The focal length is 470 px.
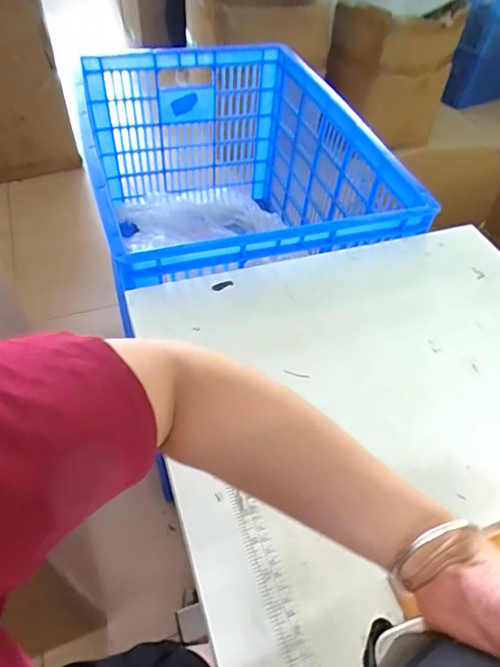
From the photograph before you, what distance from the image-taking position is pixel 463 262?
0.679 meters

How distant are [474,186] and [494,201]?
72mm

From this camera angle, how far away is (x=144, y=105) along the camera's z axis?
1068 mm

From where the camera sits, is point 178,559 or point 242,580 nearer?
point 242,580

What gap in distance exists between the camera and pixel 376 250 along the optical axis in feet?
2.295

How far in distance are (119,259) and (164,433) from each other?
1.087ft

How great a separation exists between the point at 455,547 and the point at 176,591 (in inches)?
42.63

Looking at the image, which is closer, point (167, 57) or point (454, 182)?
point (167, 57)

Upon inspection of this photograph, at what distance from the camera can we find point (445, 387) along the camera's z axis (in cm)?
54.1

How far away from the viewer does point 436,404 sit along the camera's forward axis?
52.5 centimetres

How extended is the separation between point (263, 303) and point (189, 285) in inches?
4.31

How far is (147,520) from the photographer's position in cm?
116.9

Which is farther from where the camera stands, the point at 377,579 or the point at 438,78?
the point at 438,78

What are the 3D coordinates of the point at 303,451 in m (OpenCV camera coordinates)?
(0.034, 0.076, 0.303)

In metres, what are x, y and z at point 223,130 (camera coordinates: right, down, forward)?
(-0.067, -0.503, 1.163)

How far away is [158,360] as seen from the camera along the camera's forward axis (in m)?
0.321

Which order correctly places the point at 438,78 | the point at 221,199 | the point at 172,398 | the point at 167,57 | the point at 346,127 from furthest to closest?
the point at 438,78 → the point at 221,199 → the point at 167,57 → the point at 346,127 → the point at 172,398

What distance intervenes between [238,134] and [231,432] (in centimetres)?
104.9

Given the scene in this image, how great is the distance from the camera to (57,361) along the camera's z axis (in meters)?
0.260

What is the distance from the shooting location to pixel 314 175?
1.037m

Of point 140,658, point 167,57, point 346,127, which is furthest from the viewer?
point 167,57

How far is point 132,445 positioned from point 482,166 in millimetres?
1272

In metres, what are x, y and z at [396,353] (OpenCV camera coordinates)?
(0.179, 0.025, 0.575)
